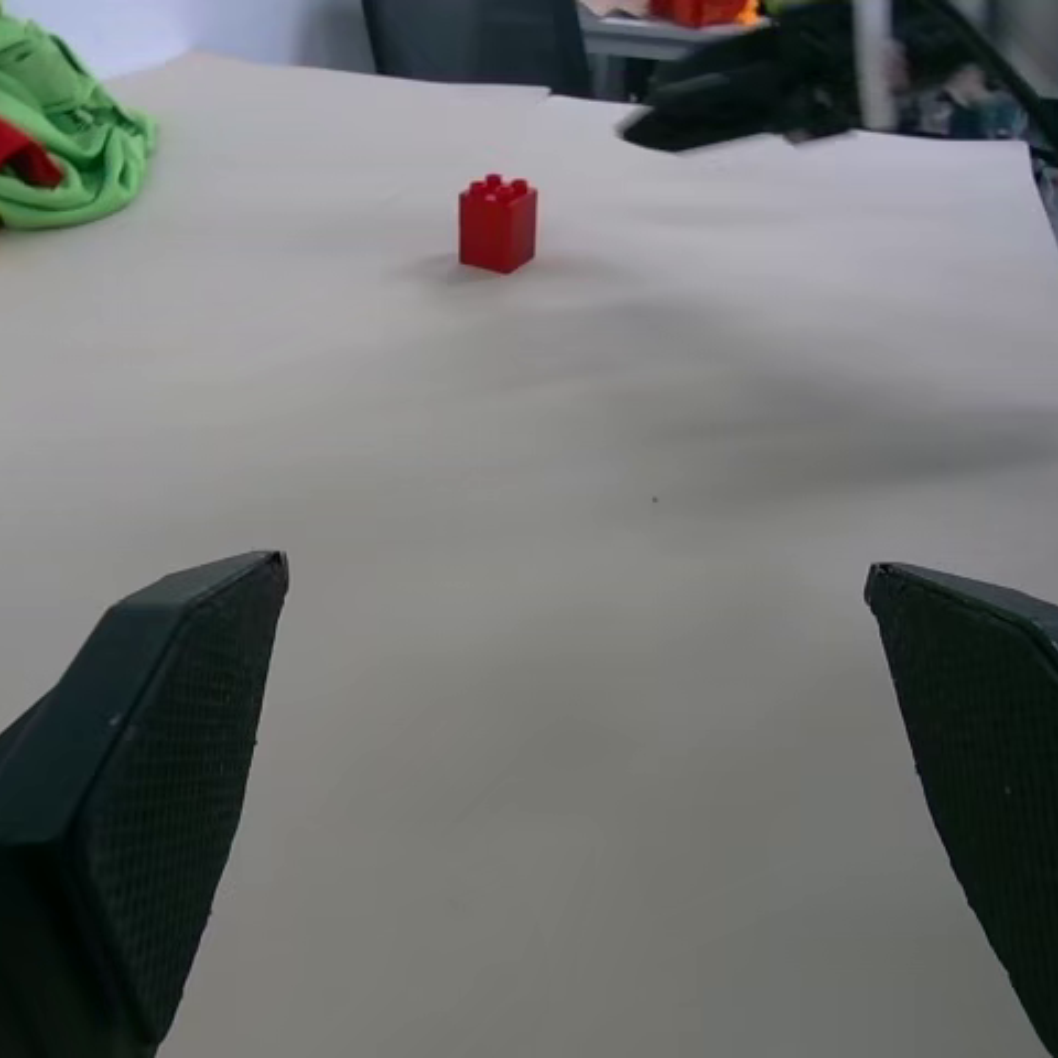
<question>i wonder if the red cube at (497, 208) is wider than 1.7cm
Yes or no?</question>
<answer>Yes</answer>
<question>What distance separates the red cube at (497, 208) from the camera? Round it.</question>
<answer>44cm</answer>
